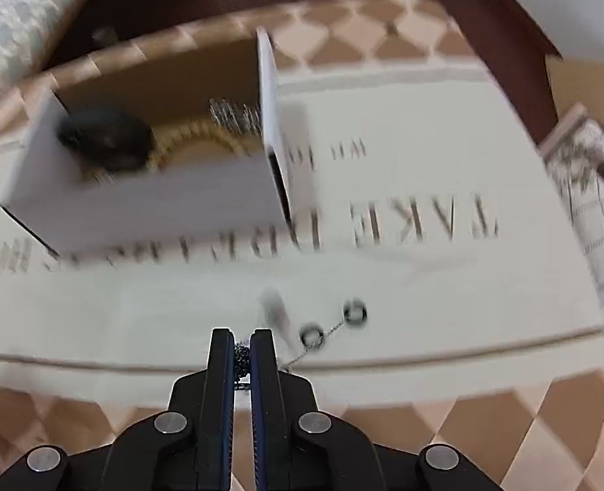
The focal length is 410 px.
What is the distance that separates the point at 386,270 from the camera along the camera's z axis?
241 millimetres

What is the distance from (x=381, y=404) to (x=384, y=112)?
21.2 cm

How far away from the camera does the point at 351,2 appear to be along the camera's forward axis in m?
0.388

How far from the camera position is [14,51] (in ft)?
1.703

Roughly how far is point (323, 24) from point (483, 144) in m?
0.206

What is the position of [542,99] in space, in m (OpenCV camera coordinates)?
(0.655, -0.374, 0.907)

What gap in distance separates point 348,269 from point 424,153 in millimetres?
106

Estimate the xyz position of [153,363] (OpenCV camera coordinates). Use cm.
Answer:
(-8.7, 7.2, 22.7)

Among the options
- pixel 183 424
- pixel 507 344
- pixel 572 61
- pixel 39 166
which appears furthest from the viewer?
pixel 572 61

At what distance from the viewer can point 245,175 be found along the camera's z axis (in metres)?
0.216

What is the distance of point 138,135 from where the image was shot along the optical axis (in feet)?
0.936

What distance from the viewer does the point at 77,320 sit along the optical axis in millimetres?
246

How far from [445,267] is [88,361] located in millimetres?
231

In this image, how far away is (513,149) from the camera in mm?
275

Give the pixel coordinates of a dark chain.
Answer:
[241, 361]

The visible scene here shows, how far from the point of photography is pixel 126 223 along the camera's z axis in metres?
0.243

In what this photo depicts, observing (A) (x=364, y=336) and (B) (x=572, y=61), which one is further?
(B) (x=572, y=61)

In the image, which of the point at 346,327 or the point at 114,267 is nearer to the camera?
the point at 346,327
